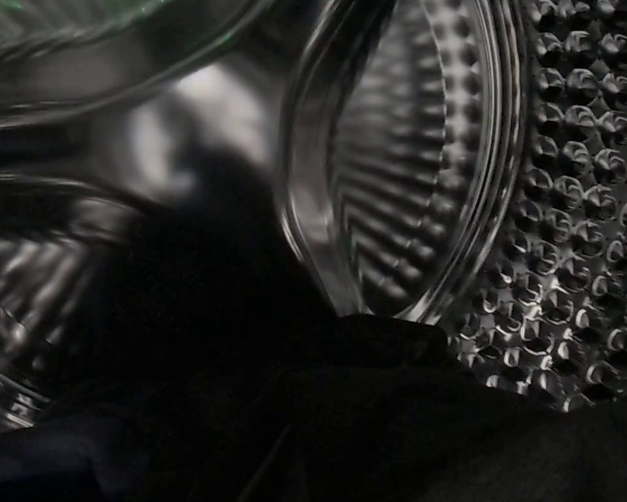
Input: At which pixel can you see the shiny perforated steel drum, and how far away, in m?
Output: (611, 137), 0.179 m
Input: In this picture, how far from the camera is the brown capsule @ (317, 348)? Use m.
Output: No brown capsule in view.
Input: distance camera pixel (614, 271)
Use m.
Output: 0.185
